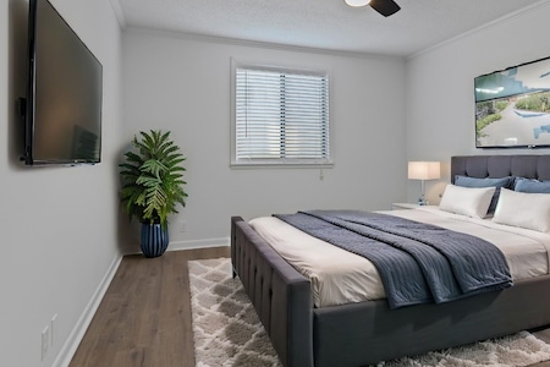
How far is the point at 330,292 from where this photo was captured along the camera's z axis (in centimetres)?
193

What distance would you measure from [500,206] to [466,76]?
1.98 m

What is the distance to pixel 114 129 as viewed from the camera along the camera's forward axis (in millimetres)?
4014

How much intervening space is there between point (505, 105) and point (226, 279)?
134 inches

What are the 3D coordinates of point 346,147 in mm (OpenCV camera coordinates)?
(1073, -538, 5424)

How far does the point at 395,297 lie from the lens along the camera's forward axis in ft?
6.39

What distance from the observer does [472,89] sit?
14.0 feet

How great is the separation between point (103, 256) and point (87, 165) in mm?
959

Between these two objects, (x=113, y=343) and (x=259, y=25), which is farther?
(x=259, y=25)

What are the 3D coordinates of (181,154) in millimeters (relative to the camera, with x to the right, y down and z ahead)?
(-1132, -359, 4669)

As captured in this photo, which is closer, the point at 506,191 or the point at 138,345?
the point at 138,345

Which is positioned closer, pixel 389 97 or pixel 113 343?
pixel 113 343

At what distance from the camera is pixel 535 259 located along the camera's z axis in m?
2.35

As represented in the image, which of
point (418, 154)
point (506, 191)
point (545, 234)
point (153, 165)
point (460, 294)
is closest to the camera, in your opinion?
point (460, 294)

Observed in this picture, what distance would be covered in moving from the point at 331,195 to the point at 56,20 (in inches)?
163

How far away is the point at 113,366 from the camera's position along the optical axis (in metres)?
2.16

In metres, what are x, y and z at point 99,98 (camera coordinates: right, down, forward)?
(-1.27, -0.62, 2.81)

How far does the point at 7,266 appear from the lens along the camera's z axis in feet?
4.84

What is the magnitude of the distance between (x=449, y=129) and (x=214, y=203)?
3215 millimetres

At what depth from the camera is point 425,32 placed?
4.38 metres

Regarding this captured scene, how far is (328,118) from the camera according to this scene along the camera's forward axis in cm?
531

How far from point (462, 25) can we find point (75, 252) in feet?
14.4

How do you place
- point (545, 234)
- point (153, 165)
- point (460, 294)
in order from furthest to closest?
point (153, 165)
point (545, 234)
point (460, 294)
